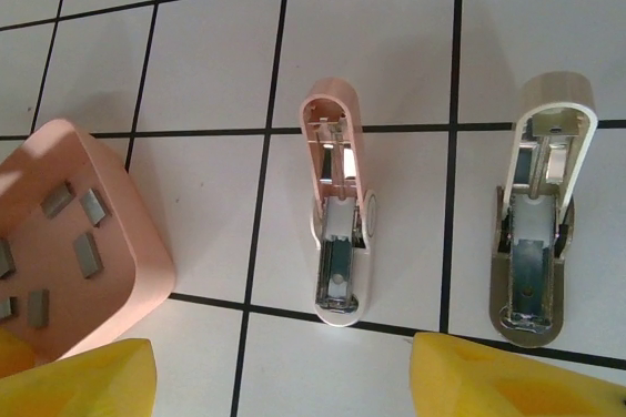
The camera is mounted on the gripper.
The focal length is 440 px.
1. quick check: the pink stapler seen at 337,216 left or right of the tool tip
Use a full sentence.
With the gripper as reference, the pink stapler seen at 337,216 sits to the right.
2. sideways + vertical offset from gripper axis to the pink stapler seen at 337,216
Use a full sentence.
In gripper coordinates, pointing the fingers straight at the pink stapler seen at 337,216 calls for a shift of 29 millimetres to the right and 27 millimetres down.
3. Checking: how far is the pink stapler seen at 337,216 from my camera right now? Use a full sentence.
The photo places the pink stapler seen at 337,216 at a depth of 206 millimetres.
